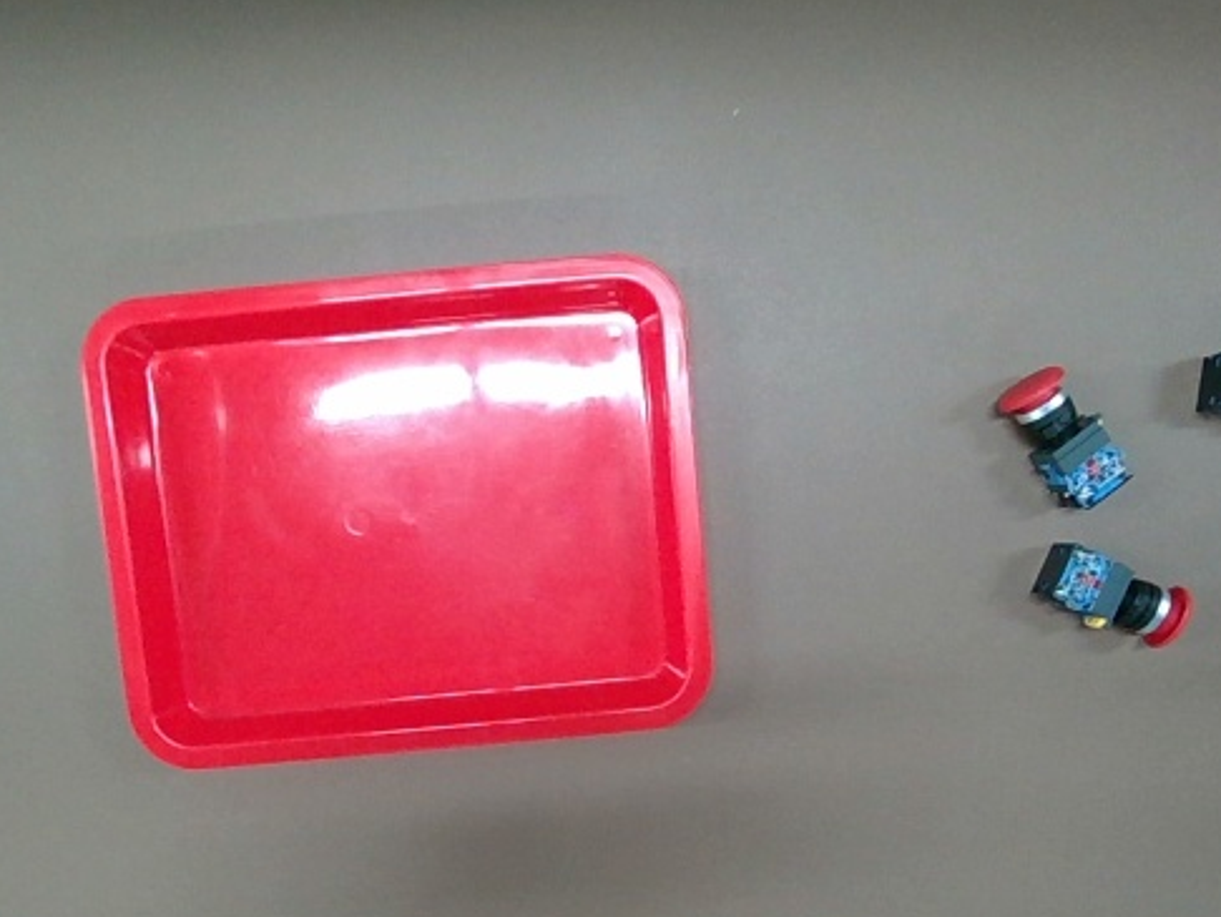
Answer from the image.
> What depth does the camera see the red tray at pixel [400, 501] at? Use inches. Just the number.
22
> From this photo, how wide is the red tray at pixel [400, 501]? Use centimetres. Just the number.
33
